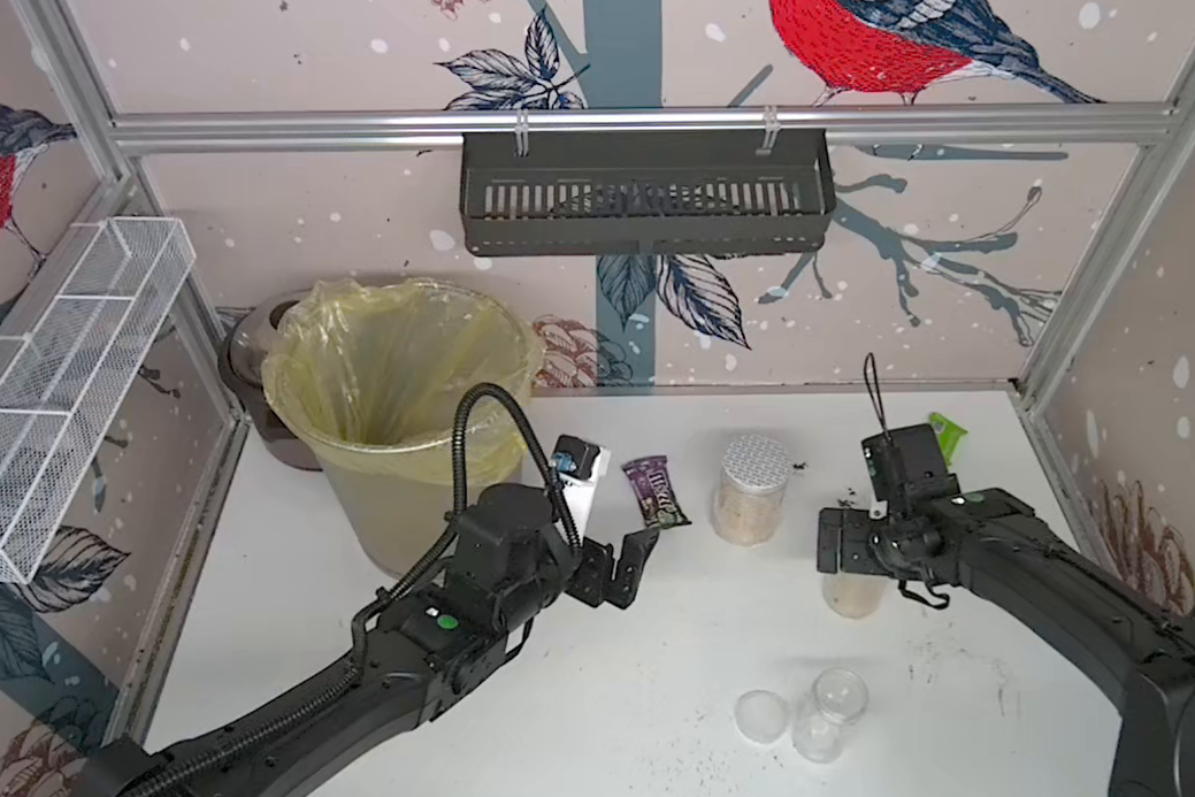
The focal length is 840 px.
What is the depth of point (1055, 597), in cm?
56.1
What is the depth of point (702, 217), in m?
1.07
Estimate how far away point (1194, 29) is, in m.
0.88
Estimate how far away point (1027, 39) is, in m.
0.90
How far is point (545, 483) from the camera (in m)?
0.69
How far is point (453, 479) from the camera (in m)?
0.61
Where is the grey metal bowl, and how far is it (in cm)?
(242, 354), 105.3 cm
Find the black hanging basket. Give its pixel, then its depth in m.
(559, 199), 1.084 m
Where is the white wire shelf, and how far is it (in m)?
(110, 283), 0.921 m
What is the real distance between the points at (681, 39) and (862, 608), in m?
0.68
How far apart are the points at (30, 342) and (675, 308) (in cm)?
76.7
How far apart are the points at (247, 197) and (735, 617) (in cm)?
79.2
